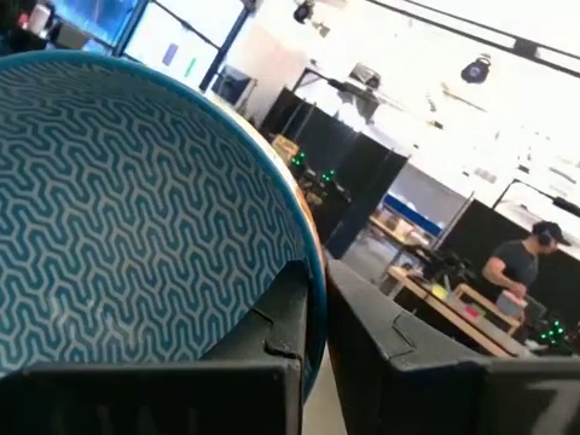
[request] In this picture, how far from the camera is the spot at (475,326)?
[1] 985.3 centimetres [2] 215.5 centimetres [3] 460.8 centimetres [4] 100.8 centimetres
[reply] 2
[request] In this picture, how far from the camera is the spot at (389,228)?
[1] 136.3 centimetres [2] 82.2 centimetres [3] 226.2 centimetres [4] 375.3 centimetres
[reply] 4
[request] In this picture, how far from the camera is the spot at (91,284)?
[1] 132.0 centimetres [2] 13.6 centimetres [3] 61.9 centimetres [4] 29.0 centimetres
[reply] 2
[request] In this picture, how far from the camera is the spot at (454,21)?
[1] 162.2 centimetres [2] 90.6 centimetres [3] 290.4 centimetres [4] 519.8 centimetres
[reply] 3
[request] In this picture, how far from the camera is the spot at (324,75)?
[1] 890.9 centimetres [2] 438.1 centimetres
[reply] 2
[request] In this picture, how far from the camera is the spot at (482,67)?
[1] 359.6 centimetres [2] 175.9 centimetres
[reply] 1
